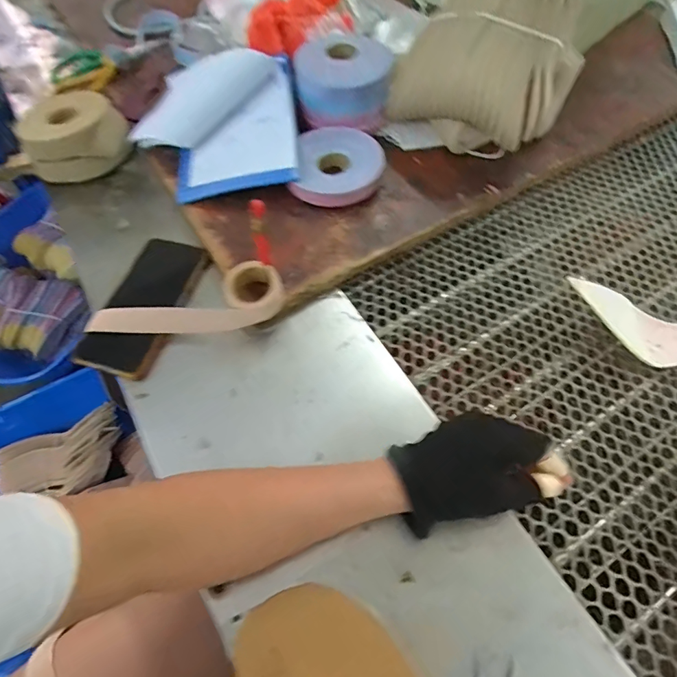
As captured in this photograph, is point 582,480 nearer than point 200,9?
Yes

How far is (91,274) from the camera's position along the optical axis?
129.0 cm

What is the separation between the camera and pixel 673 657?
31.4cm

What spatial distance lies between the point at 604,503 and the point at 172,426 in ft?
1.259

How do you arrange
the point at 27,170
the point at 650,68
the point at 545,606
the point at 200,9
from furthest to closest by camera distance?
the point at 200,9, the point at 650,68, the point at 27,170, the point at 545,606

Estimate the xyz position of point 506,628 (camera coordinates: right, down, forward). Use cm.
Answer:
(12.0, 20.8, 31.2)

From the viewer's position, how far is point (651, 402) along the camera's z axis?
1.413ft

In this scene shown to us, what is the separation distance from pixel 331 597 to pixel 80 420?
0.901 m

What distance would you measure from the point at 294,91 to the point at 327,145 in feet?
0.319

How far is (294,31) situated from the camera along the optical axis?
0.576 meters

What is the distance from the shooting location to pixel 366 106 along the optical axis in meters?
0.544

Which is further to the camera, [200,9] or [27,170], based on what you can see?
[200,9]

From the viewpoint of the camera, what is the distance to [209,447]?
1.272 feet

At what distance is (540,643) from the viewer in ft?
1.004

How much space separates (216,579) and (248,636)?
0.050 m

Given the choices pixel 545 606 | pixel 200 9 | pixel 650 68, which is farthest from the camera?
pixel 200 9

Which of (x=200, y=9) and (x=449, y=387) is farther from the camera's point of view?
(x=200, y=9)

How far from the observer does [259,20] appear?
1.862ft

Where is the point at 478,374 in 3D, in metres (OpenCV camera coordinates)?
(0.141, 0.036, 0.440)

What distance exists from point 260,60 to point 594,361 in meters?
0.517

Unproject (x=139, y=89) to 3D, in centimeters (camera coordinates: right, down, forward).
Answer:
(-27.8, -34.9, 60.9)

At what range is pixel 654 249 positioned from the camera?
1.726 feet

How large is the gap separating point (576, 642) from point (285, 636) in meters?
0.205
